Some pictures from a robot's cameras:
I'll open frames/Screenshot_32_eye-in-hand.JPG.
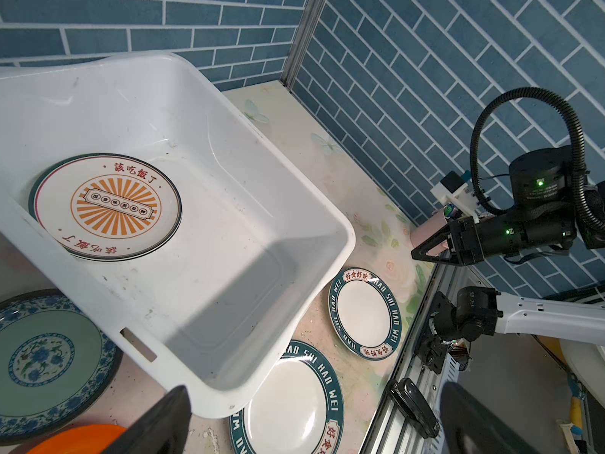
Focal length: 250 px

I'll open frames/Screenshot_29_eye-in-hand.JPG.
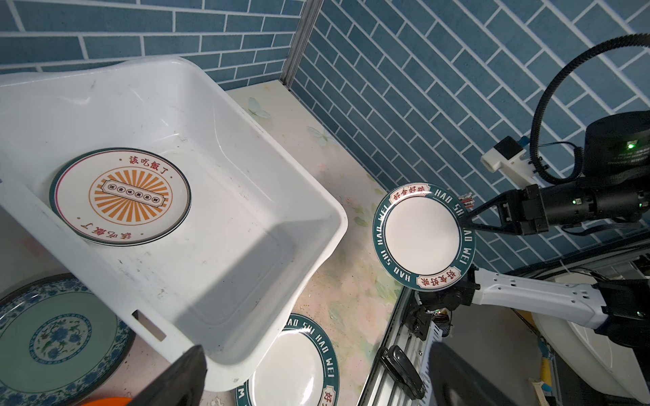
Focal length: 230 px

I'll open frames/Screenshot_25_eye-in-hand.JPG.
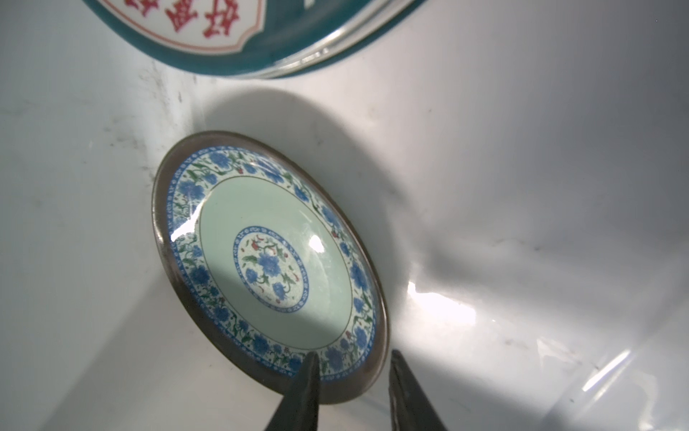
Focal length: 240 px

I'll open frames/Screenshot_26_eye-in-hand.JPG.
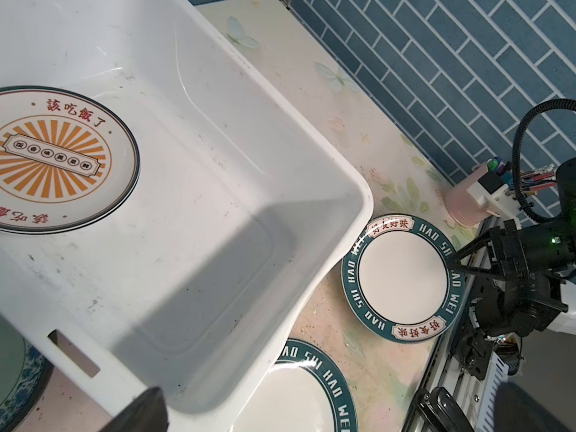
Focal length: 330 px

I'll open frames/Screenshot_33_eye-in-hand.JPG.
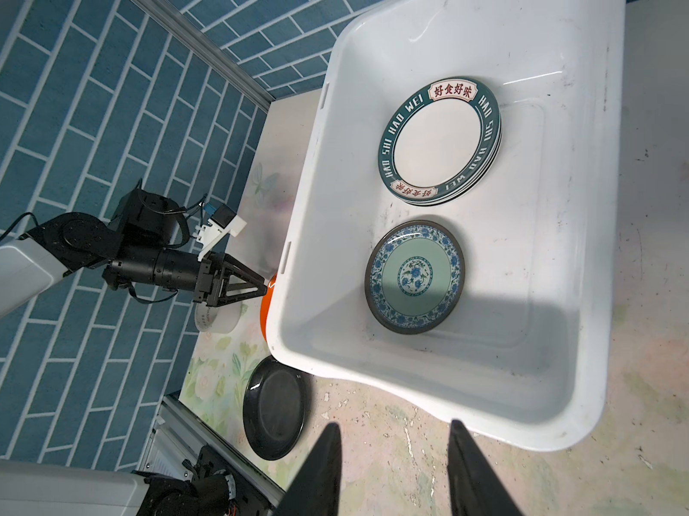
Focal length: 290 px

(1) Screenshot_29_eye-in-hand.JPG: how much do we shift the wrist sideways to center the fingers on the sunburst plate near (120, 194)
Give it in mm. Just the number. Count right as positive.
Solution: -314
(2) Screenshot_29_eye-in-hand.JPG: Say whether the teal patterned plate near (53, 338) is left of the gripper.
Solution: Yes.
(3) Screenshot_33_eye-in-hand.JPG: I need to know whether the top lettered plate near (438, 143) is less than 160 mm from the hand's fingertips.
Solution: No.
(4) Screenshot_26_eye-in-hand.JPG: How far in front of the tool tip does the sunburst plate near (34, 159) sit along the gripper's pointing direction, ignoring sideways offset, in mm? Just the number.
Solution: 288
